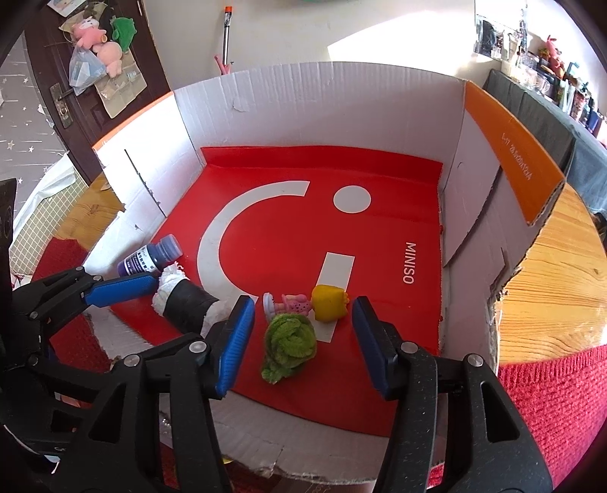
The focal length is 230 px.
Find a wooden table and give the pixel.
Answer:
[550,284]

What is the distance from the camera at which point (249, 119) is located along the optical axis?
0.20 m

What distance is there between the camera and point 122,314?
14.9 centimetres

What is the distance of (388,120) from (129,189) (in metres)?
0.24

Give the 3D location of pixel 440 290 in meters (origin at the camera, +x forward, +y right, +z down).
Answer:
(0.135, 0.093, 0.033)

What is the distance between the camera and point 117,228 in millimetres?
169

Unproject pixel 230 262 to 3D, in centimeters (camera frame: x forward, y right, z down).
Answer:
(17.6, -5.6, 1.6)

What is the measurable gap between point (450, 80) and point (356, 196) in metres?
0.13

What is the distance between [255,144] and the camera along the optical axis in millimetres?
224

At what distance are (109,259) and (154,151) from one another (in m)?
0.12

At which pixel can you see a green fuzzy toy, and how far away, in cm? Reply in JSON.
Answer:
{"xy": [290, 347], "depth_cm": 10.3}

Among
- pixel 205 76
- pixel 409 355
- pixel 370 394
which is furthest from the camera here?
pixel 205 76

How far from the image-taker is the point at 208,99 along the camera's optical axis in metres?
0.19

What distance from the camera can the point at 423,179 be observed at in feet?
0.62

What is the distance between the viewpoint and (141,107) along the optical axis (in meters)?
1.01

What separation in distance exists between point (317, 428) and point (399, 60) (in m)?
1.23

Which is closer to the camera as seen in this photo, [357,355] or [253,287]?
[357,355]

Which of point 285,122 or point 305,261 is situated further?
point 285,122

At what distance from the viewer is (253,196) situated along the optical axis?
0.22 metres
